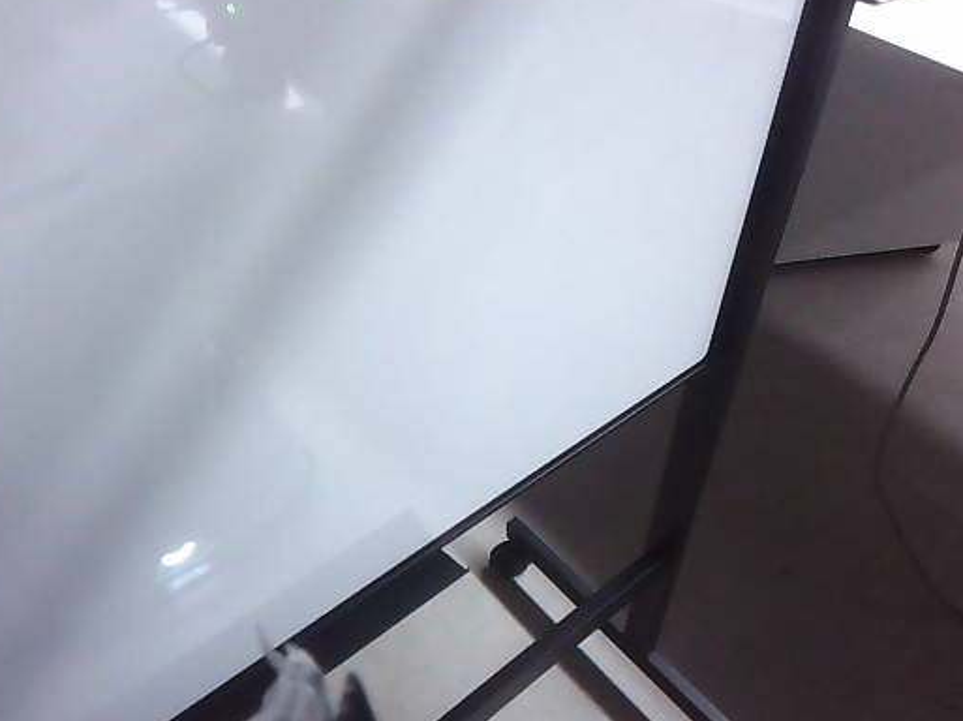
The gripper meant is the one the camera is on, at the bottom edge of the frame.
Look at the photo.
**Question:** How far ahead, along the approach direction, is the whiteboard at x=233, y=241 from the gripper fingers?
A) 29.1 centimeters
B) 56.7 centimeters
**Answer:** A

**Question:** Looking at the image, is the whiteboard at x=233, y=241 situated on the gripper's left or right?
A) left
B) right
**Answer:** A

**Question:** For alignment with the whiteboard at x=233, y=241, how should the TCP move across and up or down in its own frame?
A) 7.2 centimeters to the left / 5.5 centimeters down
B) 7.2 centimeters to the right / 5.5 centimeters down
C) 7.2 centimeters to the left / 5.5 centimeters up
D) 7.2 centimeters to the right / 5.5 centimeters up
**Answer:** A

